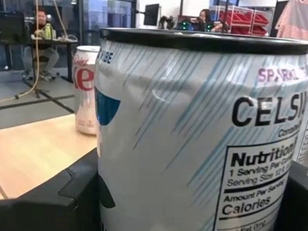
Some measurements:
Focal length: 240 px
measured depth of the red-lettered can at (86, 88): 326 mm
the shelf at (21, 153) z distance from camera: 300 mm
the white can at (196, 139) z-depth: 44 mm
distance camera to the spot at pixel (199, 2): 3846 mm
